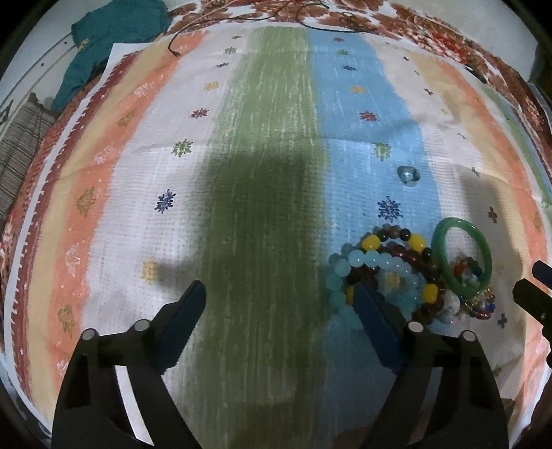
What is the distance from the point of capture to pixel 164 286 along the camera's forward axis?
0.14 m

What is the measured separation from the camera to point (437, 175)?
0.543 feet

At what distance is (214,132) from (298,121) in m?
0.09

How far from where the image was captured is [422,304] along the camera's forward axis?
12.0 cm

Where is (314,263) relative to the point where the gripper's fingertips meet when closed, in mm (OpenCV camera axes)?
(24, -10, 12)

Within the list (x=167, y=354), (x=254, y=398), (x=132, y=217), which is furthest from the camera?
(x=132, y=217)

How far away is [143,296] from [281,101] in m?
0.23

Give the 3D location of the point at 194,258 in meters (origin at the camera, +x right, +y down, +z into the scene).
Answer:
(-0.062, 0.022, 0.143)

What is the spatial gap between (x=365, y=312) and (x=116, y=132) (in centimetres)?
33.5

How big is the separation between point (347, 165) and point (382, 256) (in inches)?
3.22

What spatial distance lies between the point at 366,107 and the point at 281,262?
0.20 metres

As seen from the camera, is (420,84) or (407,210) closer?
(407,210)

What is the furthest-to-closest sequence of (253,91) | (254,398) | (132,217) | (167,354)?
(253,91) > (132,217) > (254,398) > (167,354)

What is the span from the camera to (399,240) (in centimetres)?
15.0

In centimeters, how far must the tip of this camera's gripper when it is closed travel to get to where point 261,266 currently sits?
1.9

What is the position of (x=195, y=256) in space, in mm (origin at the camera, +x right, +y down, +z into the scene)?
(-61, 21, 143)

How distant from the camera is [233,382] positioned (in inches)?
4.38

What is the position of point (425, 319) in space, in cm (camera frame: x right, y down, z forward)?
(10.5, 6.6, 11.6)

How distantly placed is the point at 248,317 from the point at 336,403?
0.09 metres

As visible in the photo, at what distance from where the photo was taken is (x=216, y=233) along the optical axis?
0.15 m

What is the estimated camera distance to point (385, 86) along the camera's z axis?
21.9cm

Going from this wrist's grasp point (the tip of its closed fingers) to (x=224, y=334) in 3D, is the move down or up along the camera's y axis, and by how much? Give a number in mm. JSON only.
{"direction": "down", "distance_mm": 36}

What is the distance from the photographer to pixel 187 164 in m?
0.17

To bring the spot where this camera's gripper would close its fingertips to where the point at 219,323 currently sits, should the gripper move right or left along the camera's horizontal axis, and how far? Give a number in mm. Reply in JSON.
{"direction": "left", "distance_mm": 40}

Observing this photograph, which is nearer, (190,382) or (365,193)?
(190,382)

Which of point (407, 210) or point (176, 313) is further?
point (407, 210)

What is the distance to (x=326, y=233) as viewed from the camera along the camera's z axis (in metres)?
0.15
